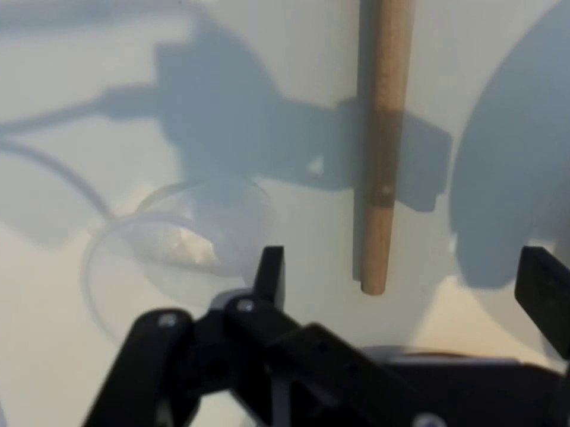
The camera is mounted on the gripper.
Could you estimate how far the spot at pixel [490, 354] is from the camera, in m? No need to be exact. 0.23 m
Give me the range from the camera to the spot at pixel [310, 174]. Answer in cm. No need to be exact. 21 cm
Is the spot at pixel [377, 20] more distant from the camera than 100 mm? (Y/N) Y
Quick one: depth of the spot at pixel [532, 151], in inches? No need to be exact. 7 in
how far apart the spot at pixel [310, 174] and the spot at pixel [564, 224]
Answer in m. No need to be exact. 0.12 m
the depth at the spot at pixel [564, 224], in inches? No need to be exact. 8 in
